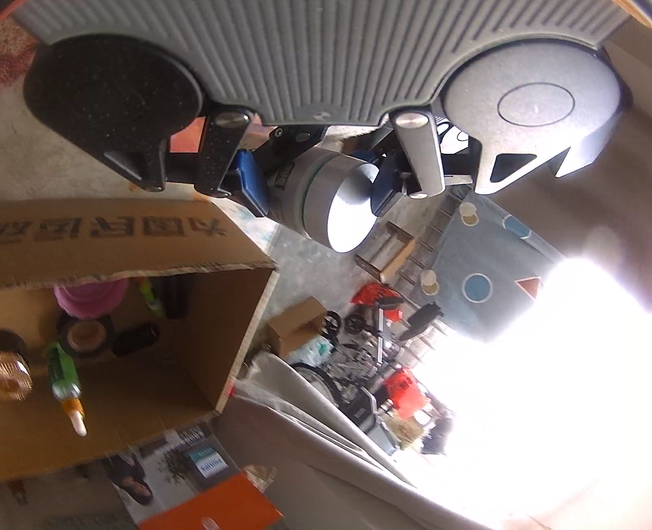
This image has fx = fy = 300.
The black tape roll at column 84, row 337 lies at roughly 25 cm from the camera.
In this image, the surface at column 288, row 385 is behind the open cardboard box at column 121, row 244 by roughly 129 cm.
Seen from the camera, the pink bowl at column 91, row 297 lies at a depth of 23 cm.
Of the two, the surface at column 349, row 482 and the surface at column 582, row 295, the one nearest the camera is the surface at column 349, row 482.
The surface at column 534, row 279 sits 180 cm from the camera.
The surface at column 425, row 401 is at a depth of 197 cm.
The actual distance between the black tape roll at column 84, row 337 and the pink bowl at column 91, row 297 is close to 6 cm.
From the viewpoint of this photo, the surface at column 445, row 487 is 179 cm away.
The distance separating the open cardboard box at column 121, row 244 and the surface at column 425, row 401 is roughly 219 cm.
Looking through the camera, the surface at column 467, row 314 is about 211 cm away.
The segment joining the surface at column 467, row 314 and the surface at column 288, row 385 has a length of 144 cm.
